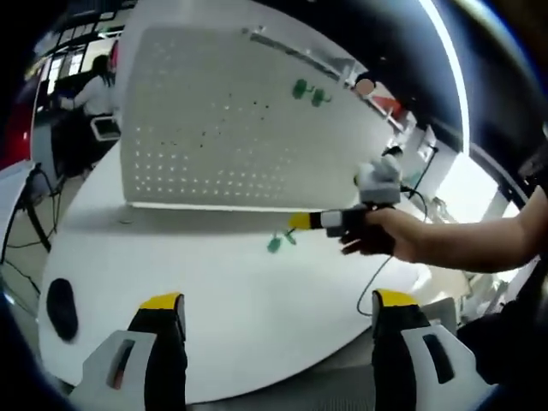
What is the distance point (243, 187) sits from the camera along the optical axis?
1.375 feet

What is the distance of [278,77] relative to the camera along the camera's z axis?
0.909 feet

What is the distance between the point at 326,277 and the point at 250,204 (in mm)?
258

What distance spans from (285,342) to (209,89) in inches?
17.12

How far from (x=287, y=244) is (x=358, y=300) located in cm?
21.6

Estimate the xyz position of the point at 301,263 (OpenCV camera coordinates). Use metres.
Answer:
(0.056, 0.119, 0.389)

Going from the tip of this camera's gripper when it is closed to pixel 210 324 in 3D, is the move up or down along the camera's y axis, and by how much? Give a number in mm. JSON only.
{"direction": "down", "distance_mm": 119}

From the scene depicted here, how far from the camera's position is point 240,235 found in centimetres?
39.0

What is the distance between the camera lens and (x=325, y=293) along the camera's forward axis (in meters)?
0.340

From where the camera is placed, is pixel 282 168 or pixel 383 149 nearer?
pixel 282 168

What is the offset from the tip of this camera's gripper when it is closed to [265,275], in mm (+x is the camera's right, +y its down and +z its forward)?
(-19, 74, 206)

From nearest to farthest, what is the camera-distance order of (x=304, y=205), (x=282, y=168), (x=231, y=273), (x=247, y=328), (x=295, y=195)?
(x=247, y=328), (x=231, y=273), (x=282, y=168), (x=295, y=195), (x=304, y=205)

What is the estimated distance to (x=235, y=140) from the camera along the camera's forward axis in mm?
336

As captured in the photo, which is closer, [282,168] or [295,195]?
[282,168]

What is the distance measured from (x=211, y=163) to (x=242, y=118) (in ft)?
0.357

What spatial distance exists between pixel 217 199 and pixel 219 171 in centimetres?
7.5

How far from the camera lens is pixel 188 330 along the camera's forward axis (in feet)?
0.637

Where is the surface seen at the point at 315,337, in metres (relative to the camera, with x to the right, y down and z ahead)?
(0.066, 0.219, 0.250)

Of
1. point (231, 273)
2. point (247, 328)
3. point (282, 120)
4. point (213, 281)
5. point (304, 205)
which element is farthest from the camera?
point (304, 205)

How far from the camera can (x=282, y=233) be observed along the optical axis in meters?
0.449

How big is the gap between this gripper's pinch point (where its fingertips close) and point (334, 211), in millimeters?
157

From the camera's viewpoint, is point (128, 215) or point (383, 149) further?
point (383, 149)

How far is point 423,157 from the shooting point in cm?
163.4

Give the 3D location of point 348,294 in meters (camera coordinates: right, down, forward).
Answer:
(0.162, 0.190, 0.355)

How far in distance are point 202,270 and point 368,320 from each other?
0.356m

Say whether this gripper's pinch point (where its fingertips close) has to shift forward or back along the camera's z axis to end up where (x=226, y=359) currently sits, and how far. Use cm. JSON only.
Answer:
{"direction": "forward", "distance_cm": 5.7}

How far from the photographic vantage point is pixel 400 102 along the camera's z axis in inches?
128.26
